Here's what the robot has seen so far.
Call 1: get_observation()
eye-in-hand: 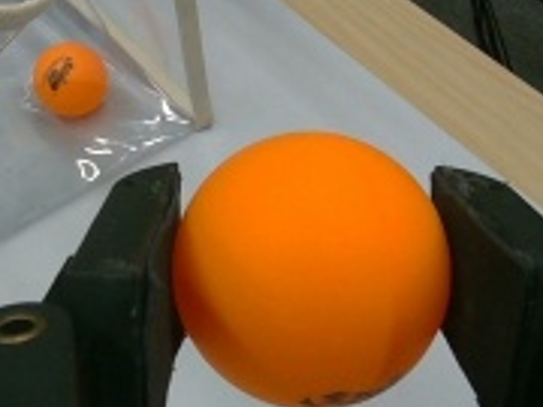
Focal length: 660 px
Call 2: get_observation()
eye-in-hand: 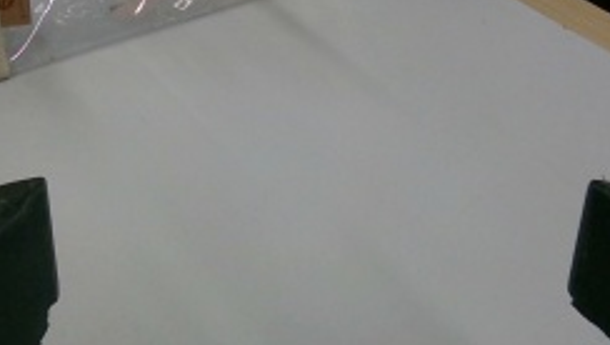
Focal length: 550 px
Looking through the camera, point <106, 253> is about 22.2 centimeters away.
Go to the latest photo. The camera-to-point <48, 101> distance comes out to 27.7 centimeters.
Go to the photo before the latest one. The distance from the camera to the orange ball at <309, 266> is 7.8 centimeters.
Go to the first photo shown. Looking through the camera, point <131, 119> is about 36.7 centimeters away.
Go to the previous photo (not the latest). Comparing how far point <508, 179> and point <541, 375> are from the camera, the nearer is point <541, 375>.
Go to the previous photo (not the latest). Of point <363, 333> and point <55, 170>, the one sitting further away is point <55, 170>.
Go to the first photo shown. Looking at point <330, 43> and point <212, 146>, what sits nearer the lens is point <212, 146>.
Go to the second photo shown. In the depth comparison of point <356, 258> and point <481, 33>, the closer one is point <356, 258>.
